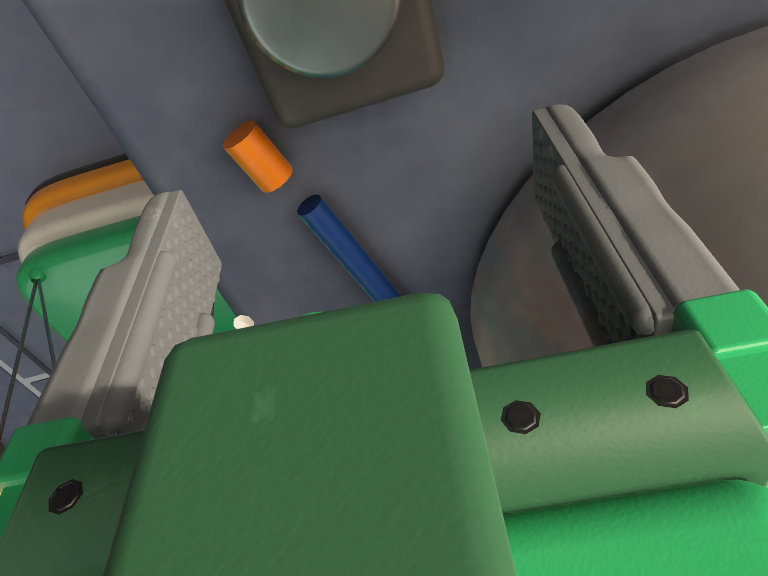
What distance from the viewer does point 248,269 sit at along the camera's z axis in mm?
342

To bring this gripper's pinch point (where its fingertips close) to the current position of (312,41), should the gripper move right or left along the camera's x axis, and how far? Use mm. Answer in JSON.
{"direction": "left", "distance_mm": 19}

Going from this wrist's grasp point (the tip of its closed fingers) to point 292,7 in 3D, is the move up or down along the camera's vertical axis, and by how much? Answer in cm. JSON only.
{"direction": "up", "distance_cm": 6.6}

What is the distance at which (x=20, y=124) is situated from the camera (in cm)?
108.7

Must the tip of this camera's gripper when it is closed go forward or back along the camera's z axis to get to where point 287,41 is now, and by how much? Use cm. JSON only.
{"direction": "forward", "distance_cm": 3.4}

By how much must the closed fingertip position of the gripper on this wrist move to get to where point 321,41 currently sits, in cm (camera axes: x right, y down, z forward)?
(-1.6, -5.9, 3.6)

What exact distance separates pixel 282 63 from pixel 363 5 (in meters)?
0.035

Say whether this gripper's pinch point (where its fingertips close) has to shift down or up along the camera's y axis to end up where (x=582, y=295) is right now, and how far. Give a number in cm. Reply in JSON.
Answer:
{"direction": "down", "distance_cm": 2.8}

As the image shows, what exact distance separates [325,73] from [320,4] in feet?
0.076

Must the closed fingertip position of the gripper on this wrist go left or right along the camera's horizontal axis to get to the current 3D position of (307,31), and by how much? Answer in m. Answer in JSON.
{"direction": "left", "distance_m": 0.020}

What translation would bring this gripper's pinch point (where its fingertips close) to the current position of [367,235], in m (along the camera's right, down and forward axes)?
(-0.004, -0.005, 0.177)

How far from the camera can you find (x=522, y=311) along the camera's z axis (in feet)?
0.918

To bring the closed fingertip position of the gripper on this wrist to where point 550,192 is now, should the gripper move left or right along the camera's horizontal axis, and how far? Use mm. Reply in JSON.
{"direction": "right", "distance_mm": 47}

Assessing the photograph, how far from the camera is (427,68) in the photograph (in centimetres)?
23.7

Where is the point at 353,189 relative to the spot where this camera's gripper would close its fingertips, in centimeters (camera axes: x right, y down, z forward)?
(-1.1, -2.9, 15.4)

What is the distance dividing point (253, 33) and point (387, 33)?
0.046m

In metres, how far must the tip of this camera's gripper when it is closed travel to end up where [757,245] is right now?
0.139

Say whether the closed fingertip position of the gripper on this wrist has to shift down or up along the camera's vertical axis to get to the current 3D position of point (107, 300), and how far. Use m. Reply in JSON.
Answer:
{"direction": "down", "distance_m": 0.029}

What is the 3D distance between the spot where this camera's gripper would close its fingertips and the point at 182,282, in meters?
0.054

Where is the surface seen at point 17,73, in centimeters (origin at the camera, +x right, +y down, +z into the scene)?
(-67.8, -39.7, 102.2)
